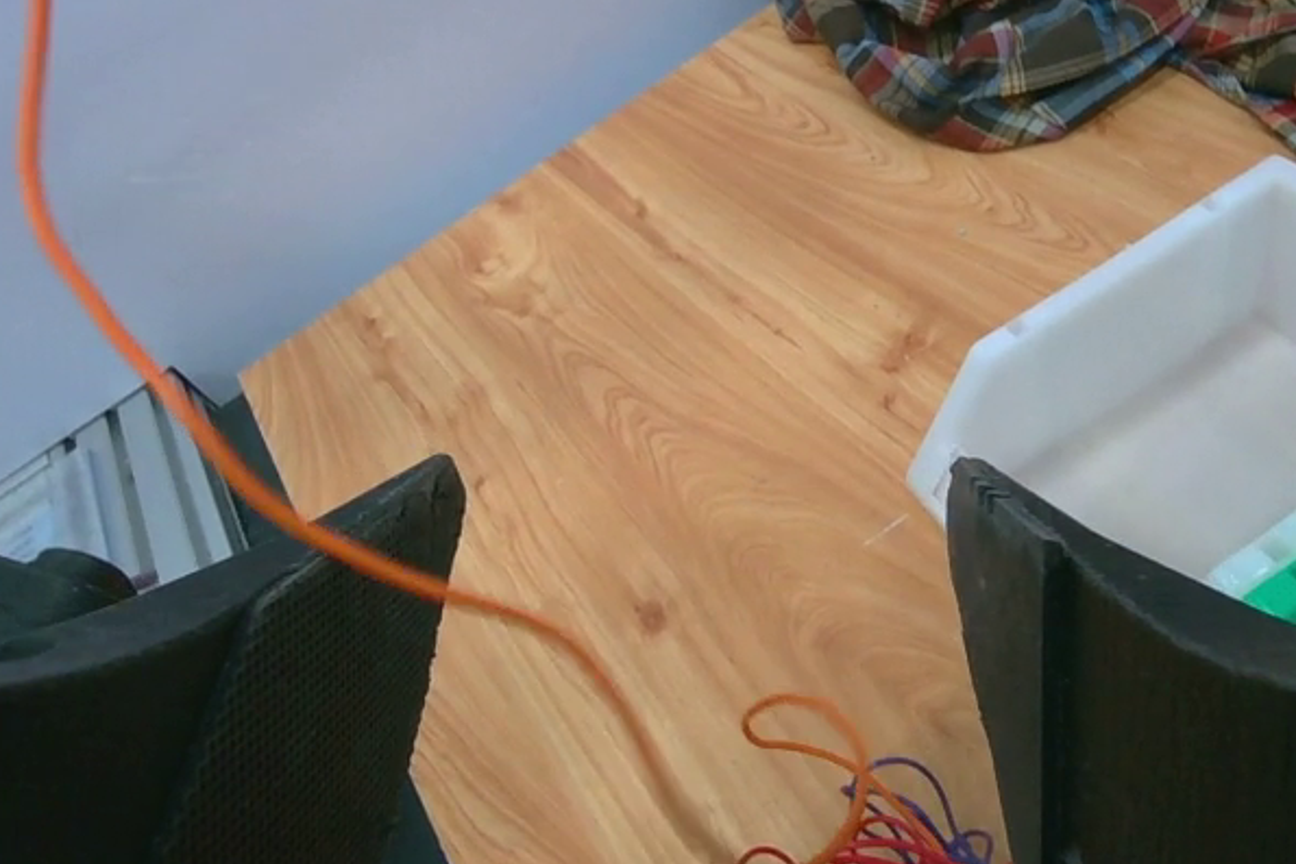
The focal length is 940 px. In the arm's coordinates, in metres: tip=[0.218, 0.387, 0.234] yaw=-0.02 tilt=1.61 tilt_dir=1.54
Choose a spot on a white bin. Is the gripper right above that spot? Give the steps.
White bin: pixel (1223, 392)
Spot straight below the gripper: (914, 861)
Gap right in the picture: about 0.146 m
Gap up in the picture: about 0.164 m
Picture right, in the arm's axes = (cos(yaw), sin(yaw)) = (cos(-0.02), sin(-0.02)) = (1.000, -0.020)
Picture up, in the arm's axes = (-sin(yaw), cos(yaw)) = (0.020, 1.000)
Move = gap right * picture right + gap up * picture up = 0.146 * (1.000, -0.020) + 0.164 * (0.020, 1.000) = (0.149, 0.161) m
Goal = tip + move = (0.218, 0.387) + (0.149, 0.161) = (0.367, 0.548) m
Length of the move = sqrt(0.149^2 + 0.161^2) = 0.219 m
Lined up (within 0.02 m)? 0.219 >= 0.02, so no
